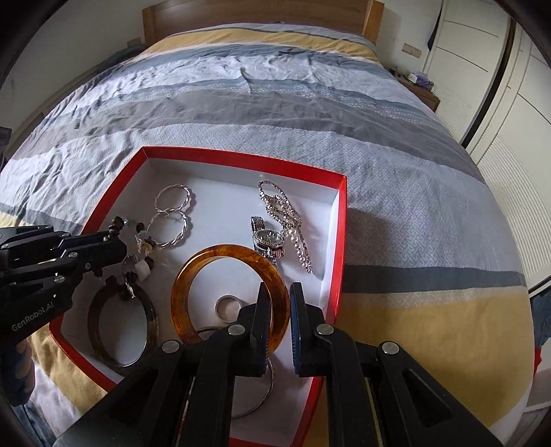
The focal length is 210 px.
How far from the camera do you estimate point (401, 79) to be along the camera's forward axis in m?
1.003

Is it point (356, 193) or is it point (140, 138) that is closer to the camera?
point (356, 193)

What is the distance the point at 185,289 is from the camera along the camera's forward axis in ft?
0.396

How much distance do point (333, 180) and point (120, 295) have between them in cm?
20.2

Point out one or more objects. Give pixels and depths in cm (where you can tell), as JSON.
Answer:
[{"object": "amber bangle", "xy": [208, 258]}, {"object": "chain", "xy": [282, 213]}, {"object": "ring", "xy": [227, 307]}, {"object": "watch", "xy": [269, 240], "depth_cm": 16.0}, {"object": "wooden headboard", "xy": [261, 13]}, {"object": "nightstand", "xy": [423, 92], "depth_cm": 97.9}]

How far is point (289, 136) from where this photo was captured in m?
0.240

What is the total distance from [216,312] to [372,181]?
7.71 inches

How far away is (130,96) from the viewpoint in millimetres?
365

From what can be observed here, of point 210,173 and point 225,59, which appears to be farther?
point 225,59

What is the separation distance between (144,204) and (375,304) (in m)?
0.228

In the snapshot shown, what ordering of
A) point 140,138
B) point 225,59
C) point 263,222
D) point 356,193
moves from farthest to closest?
point 225,59
point 140,138
point 356,193
point 263,222

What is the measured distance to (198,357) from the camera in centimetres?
6.4

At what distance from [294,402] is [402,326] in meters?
0.098

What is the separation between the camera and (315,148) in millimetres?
232

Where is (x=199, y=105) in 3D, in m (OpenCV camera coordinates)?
(-0.139, -0.222, 0.297)

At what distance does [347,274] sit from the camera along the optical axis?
158 mm

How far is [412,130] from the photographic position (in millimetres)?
311

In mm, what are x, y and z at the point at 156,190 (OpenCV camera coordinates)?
(-128, -45, 189)
